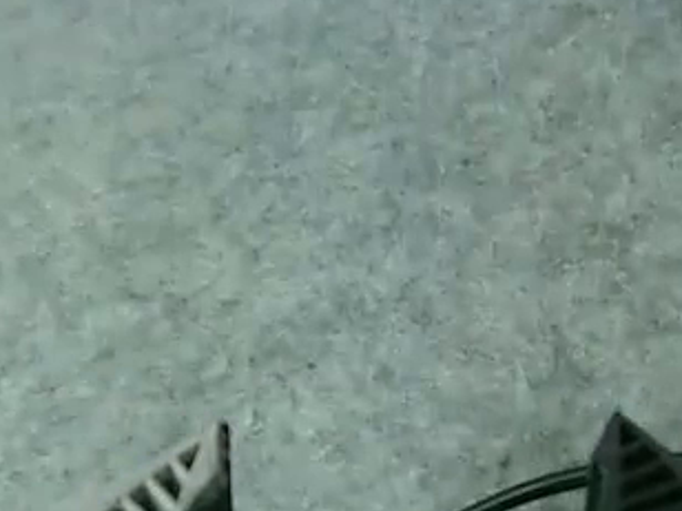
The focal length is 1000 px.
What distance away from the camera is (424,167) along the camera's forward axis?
30.7 cm

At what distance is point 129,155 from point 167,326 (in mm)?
80

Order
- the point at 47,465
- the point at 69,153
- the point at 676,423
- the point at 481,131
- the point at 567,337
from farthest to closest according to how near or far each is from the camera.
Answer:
1. the point at 69,153
2. the point at 481,131
3. the point at 47,465
4. the point at 567,337
5. the point at 676,423

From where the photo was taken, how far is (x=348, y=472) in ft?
0.820

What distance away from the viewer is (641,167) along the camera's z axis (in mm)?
282

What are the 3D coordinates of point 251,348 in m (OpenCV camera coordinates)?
(-0.025, 0.026, 0.282)

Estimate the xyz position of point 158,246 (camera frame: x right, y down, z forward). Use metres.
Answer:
(-0.058, -0.003, 0.318)

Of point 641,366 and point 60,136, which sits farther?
point 60,136

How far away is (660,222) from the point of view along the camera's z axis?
269 millimetres

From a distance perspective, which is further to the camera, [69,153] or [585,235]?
[69,153]

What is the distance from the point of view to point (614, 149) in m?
0.290

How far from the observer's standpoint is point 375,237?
0.294 meters

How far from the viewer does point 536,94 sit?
1.024ft

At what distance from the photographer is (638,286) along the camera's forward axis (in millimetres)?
259

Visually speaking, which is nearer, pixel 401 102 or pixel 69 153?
pixel 401 102

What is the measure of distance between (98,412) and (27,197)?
101 millimetres

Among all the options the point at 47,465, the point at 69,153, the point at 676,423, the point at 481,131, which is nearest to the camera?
the point at 676,423

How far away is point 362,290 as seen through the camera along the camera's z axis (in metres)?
0.284

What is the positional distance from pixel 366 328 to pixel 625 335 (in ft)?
0.226

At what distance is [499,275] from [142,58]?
18.0 centimetres

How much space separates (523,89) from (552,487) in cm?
13.8

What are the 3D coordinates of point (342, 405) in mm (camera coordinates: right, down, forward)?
(0, 40, 263)

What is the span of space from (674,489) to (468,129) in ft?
0.700
